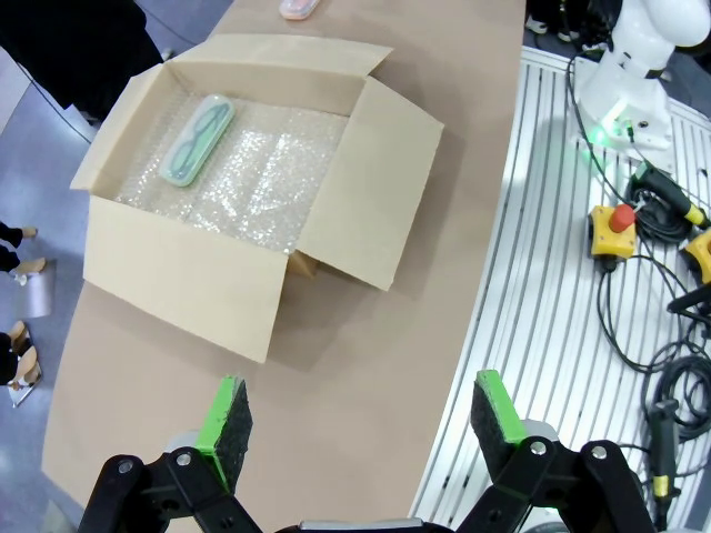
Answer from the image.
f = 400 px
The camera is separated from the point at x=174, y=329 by 528 mm.
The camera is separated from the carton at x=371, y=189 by 454 mm.
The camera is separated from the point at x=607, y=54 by 557 mm.
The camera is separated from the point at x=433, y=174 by 536 mm.
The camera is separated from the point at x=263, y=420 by 481 mm.
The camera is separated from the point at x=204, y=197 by 566 mm.
